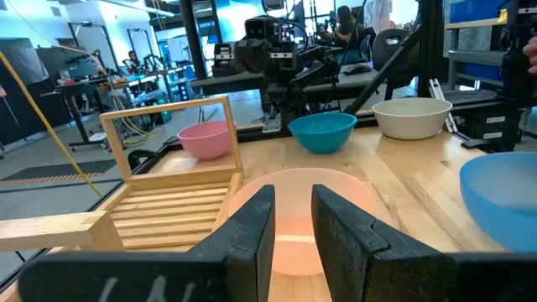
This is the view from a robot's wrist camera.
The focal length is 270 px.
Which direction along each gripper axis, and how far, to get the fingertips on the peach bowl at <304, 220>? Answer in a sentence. The fingertips will meet the peach bowl at <304, 220> after a gripper-frame move of 0.037 metres right, 0.167 metres down and 0.237 metres forward.
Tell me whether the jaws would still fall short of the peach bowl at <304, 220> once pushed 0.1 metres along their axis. yes
